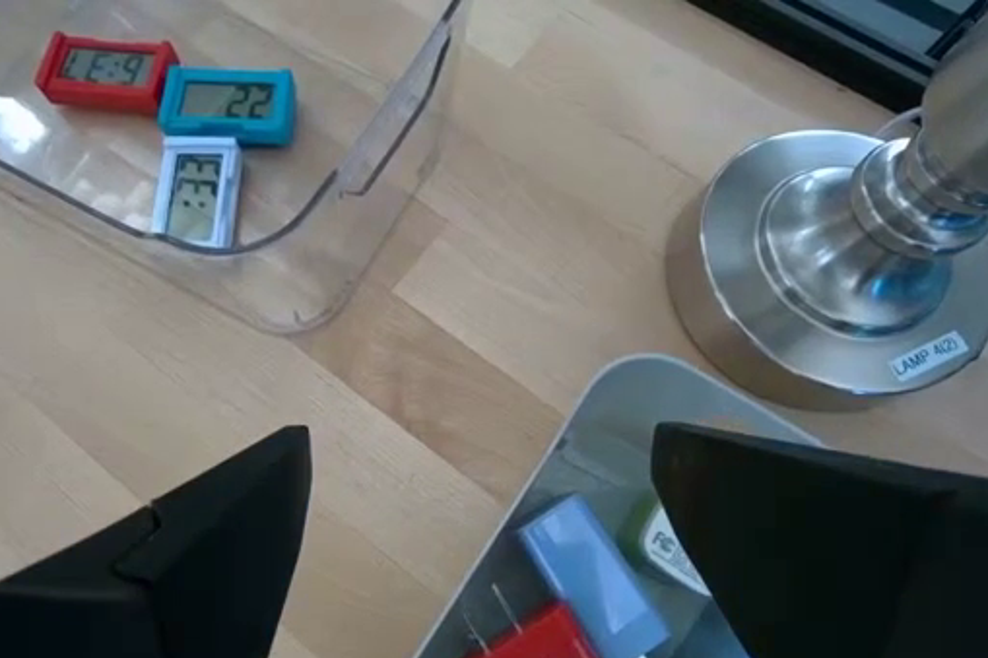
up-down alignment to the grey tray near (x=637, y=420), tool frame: 5.1 cm down.
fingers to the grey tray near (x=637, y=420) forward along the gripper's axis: 11.2 cm.
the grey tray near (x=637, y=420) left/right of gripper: Right.
